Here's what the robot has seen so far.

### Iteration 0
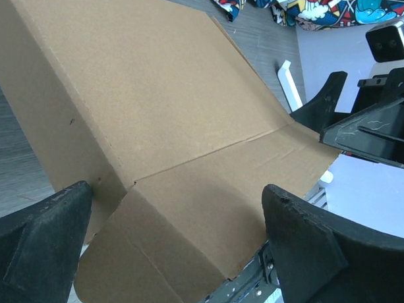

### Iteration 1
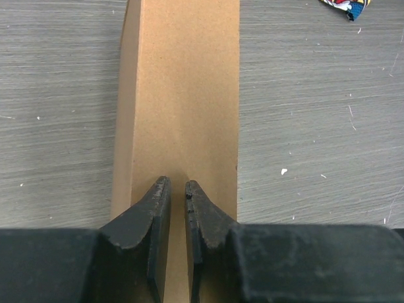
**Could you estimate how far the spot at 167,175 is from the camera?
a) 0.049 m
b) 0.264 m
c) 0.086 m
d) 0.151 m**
d) 0.151 m

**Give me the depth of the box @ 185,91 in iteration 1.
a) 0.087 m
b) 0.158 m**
b) 0.158 m

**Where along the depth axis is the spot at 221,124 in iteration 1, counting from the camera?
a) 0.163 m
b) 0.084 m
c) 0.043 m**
a) 0.163 m

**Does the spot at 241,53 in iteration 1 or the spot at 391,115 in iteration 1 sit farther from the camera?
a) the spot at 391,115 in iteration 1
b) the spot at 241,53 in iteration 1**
a) the spot at 391,115 in iteration 1

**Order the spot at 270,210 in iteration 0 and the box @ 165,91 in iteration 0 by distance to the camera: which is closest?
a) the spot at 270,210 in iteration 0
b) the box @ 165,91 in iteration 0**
a) the spot at 270,210 in iteration 0

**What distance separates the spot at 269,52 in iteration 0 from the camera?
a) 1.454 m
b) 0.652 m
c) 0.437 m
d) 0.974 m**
b) 0.652 m

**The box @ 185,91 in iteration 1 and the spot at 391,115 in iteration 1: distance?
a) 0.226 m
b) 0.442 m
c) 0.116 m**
b) 0.442 m

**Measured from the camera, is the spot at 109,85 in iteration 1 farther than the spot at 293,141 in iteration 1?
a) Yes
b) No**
b) No

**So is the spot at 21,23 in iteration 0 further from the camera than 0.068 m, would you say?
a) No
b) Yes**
b) Yes

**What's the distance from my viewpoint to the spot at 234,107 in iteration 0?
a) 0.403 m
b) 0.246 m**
b) 0.246 m

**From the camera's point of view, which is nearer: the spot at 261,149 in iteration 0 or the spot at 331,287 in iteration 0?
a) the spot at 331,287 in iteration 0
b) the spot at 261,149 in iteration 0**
a) the spot at 331,287 in iteration 0

